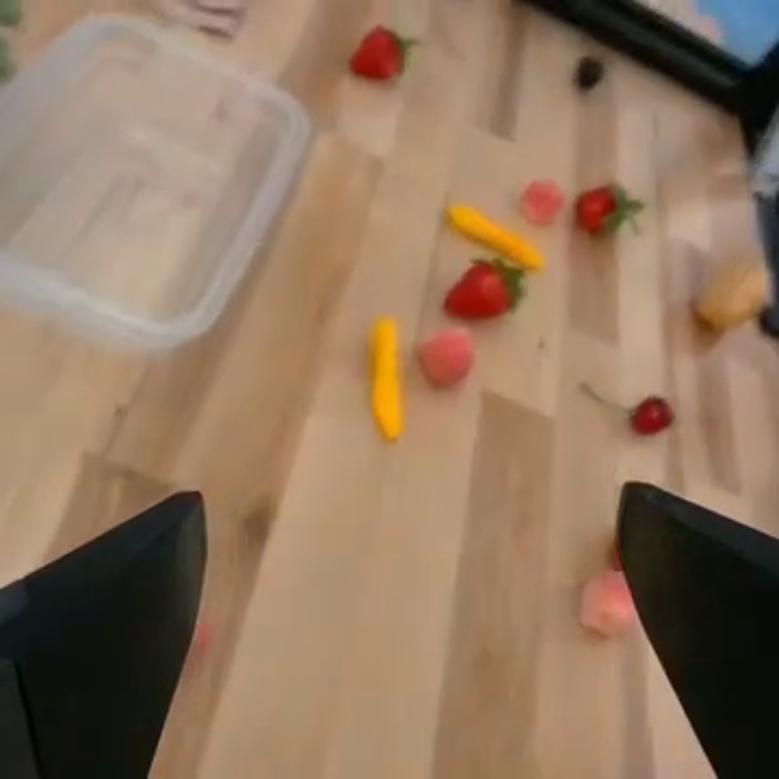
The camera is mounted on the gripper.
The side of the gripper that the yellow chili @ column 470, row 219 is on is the right.
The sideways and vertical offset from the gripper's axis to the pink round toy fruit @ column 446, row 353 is 1.6 in right and 1.8 in down.
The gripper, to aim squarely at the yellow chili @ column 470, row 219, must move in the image up.
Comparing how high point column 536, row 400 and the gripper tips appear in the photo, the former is higher.
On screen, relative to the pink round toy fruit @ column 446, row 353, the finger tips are lower.
